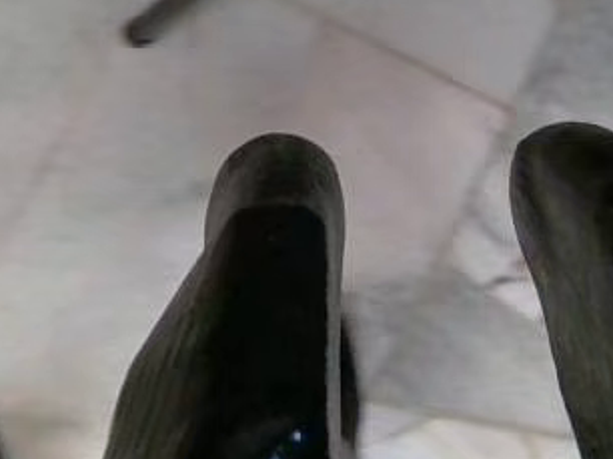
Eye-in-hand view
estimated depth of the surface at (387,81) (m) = 0.649
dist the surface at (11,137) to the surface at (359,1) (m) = 0.306
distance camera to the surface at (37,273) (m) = 0.663
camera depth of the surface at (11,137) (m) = 0.660
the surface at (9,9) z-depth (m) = 0.655
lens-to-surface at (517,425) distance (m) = 0.655
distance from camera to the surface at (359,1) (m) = 0.646
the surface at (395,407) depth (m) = 0.660
